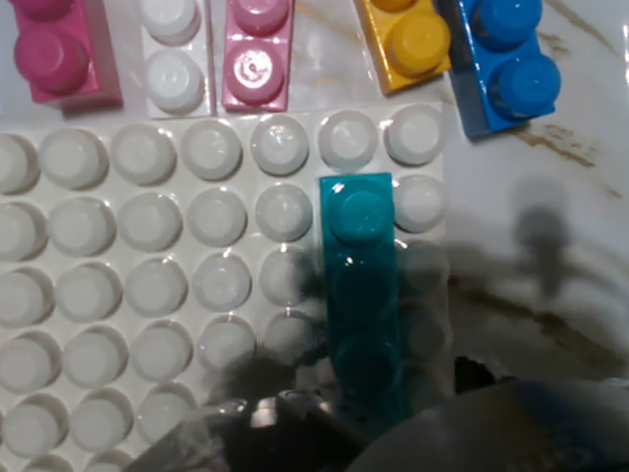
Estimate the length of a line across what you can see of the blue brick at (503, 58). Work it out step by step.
Actual span: about 4.2 cm
Opposite edges: (452, 69), (539, 51)
Span in pixels = sqrt((539 - 452)^2 + (69 - 51)^2) = 89 px
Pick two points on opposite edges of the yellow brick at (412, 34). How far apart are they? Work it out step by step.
Actual span: about 3.9 cm
Opposite edges: (370, 47), (446, 24)
Span in pixels = sqrt((446 - 370)^2 + (47 - 24)^2) = 79 px
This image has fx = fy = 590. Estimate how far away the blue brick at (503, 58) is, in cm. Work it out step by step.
Depth = focal length * actual span / span in pixels = 590 * 4.2 / 89 = 27.8 cm
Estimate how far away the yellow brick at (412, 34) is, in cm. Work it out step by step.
Depth = focal length * actual span / span in pixels = 590 * 3.9 / 79 = 29.1 cm
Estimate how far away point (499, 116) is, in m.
0.27
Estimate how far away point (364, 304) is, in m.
0.25
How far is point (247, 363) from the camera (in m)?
0.29
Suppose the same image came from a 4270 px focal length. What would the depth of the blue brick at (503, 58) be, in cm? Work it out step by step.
Depth = focal length * actual span / span in pixels = 4270 * 4.2 / 89 = 201.5 cm
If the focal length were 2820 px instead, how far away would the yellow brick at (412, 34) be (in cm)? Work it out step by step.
Depth = focal length * actual span / span in pixels = 2820 * 3.9 / 79 = 139.2 cm
